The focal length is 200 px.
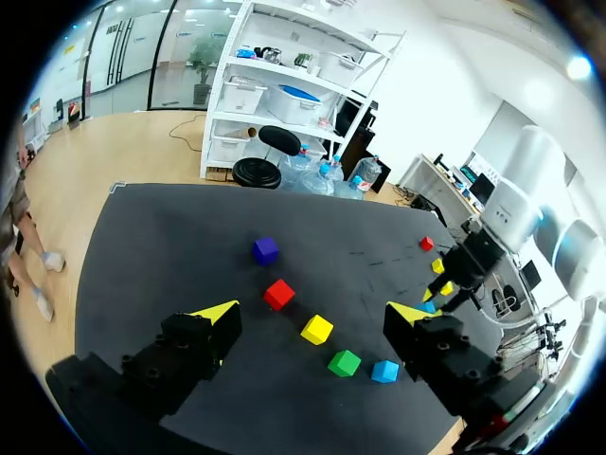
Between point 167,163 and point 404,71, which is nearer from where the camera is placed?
point 167,163

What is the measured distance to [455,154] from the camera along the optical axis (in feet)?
8.186

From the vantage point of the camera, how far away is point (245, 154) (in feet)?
4.867

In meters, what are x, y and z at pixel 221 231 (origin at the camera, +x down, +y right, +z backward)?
(0.000, -0.158, -0.322)

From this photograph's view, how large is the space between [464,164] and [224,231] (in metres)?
3.777

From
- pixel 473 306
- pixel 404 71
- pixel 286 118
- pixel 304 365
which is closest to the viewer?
pixel 304 365

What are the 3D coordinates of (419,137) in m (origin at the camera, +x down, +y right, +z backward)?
(-1.310, 1.506, -2.273)

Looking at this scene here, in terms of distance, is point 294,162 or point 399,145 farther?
point 399,145

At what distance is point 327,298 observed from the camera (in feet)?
1.058

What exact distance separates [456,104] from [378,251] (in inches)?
118.97

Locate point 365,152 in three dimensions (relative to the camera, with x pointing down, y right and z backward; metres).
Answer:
(-0.853, 0.566, -1.971)

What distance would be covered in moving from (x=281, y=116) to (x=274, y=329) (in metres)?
1.422

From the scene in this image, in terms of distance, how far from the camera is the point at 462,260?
0.781 feet

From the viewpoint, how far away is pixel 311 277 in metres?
0.339

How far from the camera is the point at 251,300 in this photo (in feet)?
0.880

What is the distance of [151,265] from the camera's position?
22.4cm

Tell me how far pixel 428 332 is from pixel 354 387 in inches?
10.14

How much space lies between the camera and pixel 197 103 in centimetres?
225.8

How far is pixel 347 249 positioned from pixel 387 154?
2499 millimetres

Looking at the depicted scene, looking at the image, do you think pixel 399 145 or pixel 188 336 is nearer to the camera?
pixel 188 336

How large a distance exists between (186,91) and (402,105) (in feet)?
10.241

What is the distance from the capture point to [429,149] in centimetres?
241.9

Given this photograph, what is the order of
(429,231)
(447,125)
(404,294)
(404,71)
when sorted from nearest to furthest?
(404,294) → (429,231) → (404,71) → (447,125)
